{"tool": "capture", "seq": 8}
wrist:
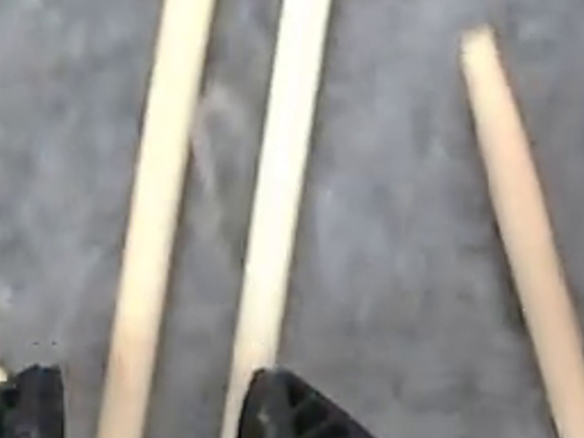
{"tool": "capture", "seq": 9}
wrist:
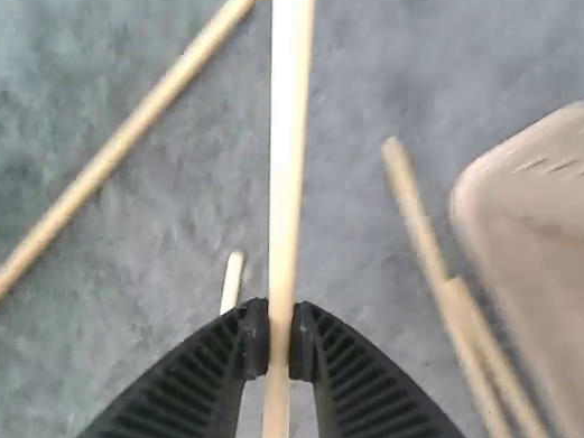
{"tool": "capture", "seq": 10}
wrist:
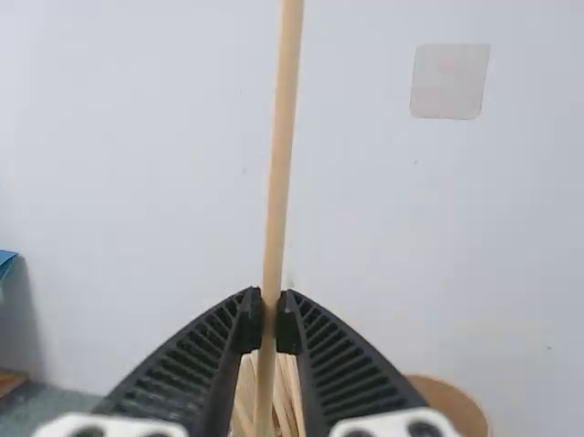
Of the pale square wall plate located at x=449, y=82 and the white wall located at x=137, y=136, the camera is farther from the white wall.
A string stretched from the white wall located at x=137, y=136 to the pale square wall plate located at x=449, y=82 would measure 300mm.
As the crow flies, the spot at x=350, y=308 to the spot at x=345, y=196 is 113mm.
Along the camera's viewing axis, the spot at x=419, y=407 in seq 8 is 141mm out.
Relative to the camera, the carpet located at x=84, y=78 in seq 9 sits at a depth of 179mm.
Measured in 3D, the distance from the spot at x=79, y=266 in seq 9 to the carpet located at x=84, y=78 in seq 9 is 68mm.
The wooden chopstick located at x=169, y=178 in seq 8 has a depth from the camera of 123mm.
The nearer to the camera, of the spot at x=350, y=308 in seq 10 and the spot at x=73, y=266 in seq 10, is the spot at x=350, y=308 in seq 10.
